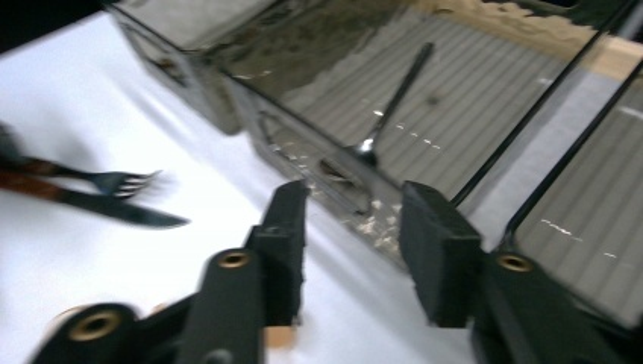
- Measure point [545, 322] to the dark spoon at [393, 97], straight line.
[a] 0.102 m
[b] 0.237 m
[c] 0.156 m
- [b]
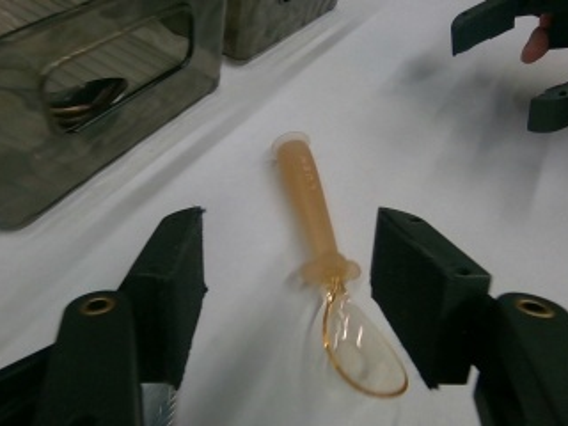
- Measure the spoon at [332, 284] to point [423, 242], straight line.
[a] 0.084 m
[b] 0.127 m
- [a]
